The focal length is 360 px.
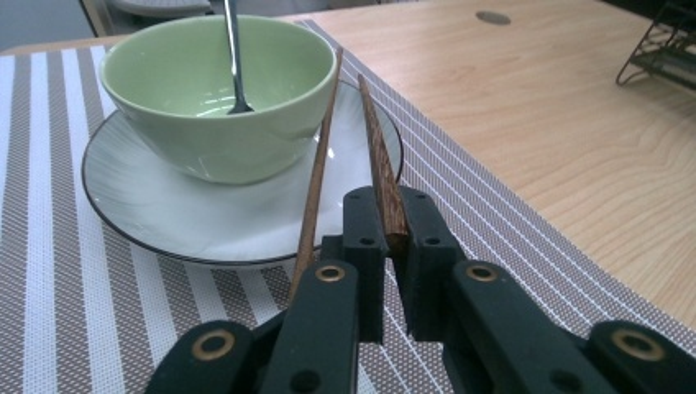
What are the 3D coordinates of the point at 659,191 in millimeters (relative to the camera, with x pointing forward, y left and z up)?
(261, -229, 4)

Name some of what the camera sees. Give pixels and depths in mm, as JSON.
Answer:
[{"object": "spoon", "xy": [233, 54], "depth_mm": 226}]

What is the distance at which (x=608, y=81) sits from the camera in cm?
38.1

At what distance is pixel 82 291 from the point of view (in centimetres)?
17.0

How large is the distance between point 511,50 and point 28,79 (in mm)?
477

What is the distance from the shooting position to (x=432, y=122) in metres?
0.297

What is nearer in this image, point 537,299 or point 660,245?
point 537,299

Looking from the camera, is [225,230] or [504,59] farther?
[504,59]

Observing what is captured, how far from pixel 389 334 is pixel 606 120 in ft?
0.979

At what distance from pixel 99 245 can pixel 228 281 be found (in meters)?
0.074

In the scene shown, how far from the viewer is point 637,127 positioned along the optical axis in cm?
32.1

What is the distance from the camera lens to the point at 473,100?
1.076ft

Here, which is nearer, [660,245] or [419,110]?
[660,245]

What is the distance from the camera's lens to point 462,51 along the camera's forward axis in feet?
1.311

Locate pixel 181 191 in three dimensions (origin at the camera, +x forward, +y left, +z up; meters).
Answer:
(0.209, 0.099, 0.003)

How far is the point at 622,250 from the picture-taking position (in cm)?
21.9

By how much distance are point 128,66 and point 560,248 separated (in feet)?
0.885

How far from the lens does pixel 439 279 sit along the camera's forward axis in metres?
0.079
